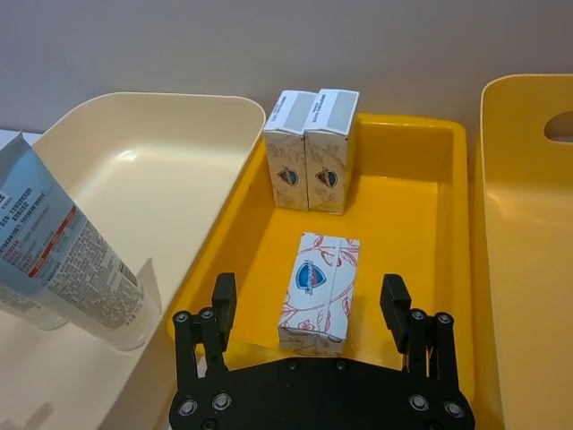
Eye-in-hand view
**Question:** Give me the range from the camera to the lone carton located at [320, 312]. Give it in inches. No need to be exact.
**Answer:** 7

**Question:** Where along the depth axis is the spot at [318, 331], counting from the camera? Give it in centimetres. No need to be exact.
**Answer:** 17

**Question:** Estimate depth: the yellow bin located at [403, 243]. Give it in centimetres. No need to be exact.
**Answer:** 32

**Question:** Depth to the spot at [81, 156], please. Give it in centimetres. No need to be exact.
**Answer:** 43

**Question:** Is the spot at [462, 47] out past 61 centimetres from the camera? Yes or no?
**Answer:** No.

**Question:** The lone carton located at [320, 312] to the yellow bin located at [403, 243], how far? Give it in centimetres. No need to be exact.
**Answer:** 17

